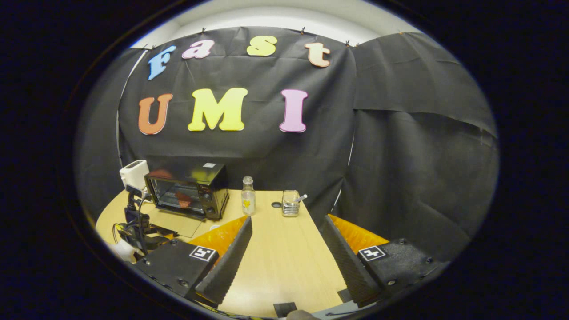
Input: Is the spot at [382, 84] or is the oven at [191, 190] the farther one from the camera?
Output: The spot at [382, 84]
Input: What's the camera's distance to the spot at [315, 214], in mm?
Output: 1047 millimetres
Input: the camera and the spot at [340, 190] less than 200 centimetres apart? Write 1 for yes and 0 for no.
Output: 1
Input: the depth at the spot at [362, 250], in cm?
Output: 6.8 centimetres
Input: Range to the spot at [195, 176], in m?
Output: 0.464 metres
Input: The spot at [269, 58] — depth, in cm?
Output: 67.1 centimetres
